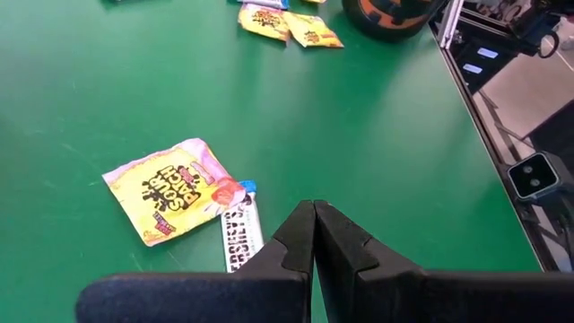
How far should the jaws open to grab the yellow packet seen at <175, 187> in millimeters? Approximately 77 mm.
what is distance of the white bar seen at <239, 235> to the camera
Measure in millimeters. Approximately 213 mm.
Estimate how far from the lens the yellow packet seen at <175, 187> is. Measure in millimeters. Approximately 216 mm.
